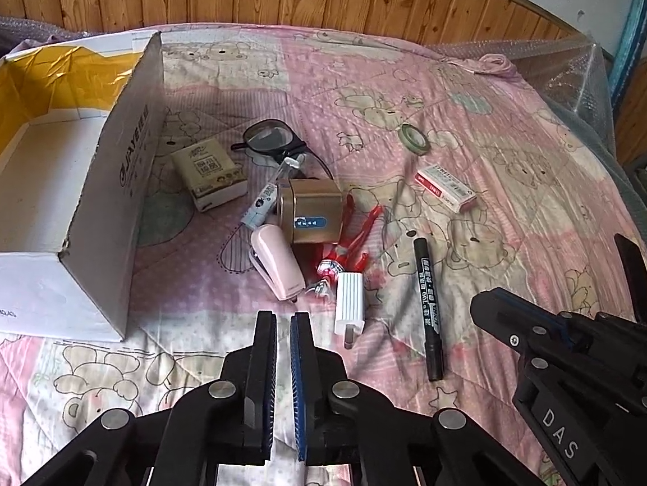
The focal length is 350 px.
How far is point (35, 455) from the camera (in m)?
0.168
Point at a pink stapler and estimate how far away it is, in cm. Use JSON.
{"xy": [278, 261], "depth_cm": 26.9}
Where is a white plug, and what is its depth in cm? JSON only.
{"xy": [348, 300], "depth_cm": 25.8}
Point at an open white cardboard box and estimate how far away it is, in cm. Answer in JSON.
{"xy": [97, 210], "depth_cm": 19.6}
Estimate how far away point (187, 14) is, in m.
0.571
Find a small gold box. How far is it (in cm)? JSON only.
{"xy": [307, 214], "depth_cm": 28.4}
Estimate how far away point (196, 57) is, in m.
0.531
